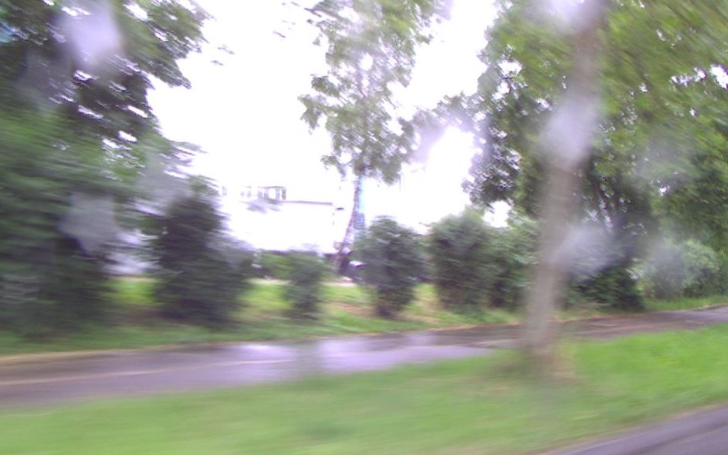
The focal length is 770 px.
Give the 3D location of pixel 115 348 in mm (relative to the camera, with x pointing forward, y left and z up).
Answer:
(11798, 3901, -1830)

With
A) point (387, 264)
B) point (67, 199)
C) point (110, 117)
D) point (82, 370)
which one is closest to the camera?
point (82, 370)

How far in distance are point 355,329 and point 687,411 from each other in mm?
8456

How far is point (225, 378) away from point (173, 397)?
6.79 feet

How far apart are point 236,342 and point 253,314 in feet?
9.07

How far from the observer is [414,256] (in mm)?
18481

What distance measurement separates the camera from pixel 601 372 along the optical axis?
10858mm

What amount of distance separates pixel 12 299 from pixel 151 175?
3.79 meters

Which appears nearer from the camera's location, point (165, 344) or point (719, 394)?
point (719, 394)

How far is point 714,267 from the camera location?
3701cm

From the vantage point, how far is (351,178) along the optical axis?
113 feet

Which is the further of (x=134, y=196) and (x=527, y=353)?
(x=134, y=196)

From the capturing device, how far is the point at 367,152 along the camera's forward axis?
33.5 meters

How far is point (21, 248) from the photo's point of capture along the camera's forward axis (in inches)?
443

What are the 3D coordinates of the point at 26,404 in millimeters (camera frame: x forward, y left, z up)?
(6632, 3019, -1513)

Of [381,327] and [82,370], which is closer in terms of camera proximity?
[82,370]

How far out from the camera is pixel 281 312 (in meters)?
16.5

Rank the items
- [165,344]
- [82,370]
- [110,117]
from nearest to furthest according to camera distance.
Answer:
1. [82,370]
2. [165,344]
3. [110,117]

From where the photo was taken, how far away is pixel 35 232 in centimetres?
1096

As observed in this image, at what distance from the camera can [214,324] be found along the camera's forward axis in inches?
568

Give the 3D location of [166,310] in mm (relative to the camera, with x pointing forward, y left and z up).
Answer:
(14738, 3865, -1555)

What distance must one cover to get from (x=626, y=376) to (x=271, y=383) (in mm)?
4540

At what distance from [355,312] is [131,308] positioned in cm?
562
